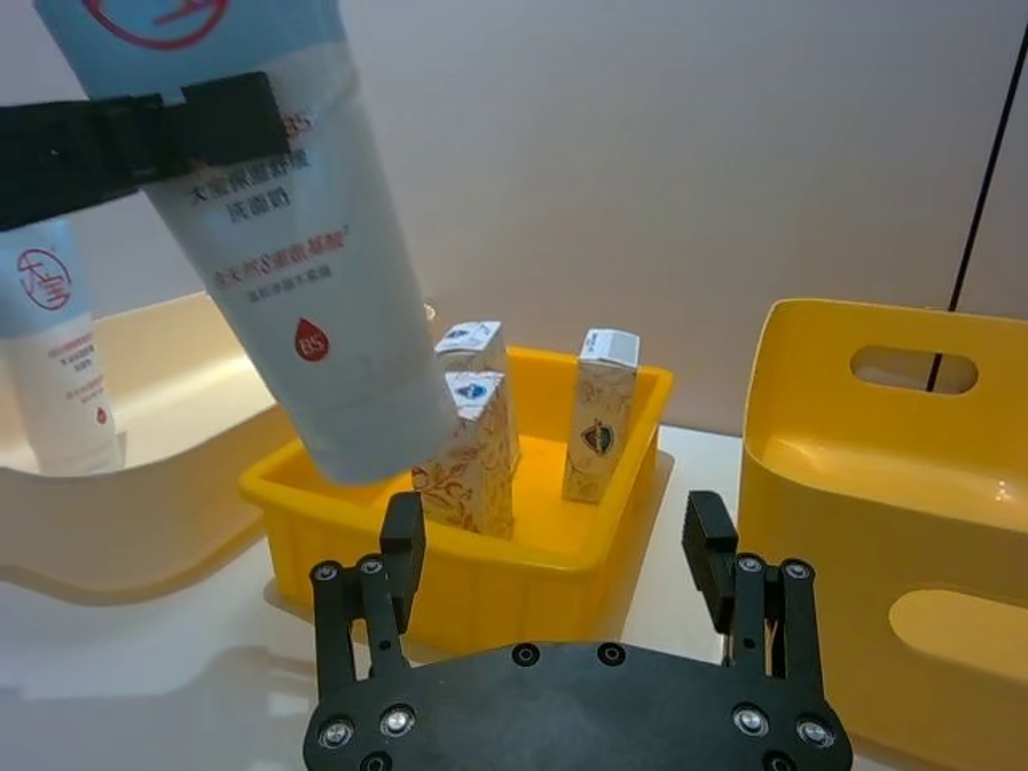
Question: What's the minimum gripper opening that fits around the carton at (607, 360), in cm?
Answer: Roughly 3cm.

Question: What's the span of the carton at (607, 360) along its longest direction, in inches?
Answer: I make the carton at (607, 360) about 4in.

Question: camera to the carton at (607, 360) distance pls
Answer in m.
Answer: Its depth is about 0.37m.

